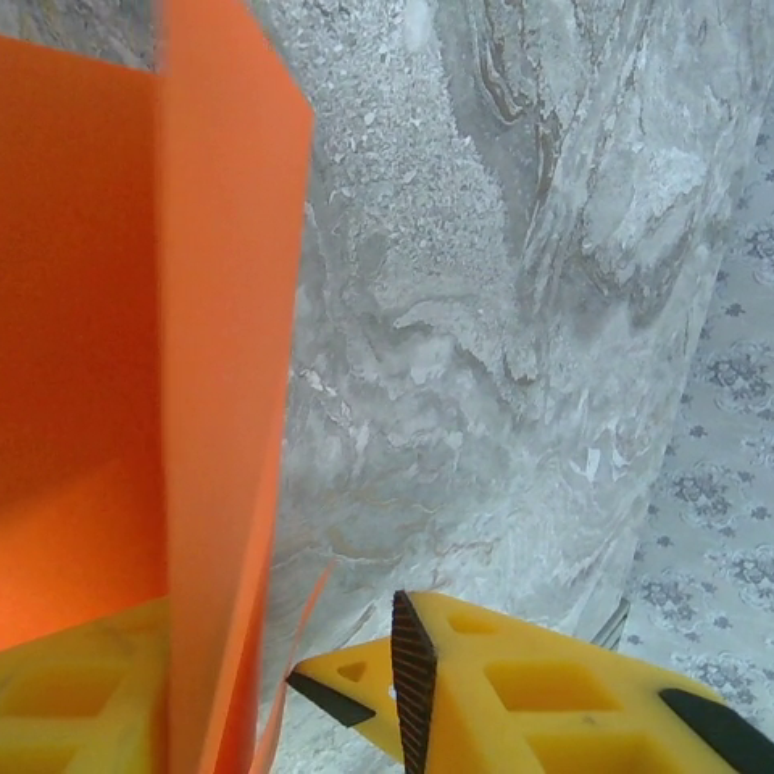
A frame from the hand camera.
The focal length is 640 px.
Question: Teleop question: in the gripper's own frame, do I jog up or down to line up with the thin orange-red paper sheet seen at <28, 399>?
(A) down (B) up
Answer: B

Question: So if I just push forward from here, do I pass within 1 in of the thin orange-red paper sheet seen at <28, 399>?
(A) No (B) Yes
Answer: A

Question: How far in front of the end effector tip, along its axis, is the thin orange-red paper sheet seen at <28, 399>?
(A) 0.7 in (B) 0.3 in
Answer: A

